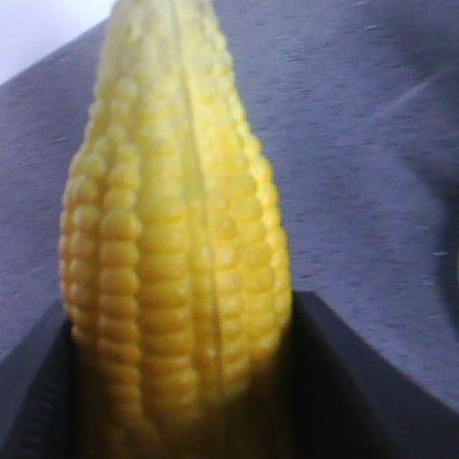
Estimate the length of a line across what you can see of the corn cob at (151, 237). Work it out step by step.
Actual size ≈ 3.8 cm
Endpoints: (61, 240), (282, 233)
Size in pixels = √((282 − 61)² + (240 − 233)²) = 221 px
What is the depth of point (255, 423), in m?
0.075
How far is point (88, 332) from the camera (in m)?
0.100
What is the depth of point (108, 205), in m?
0.098
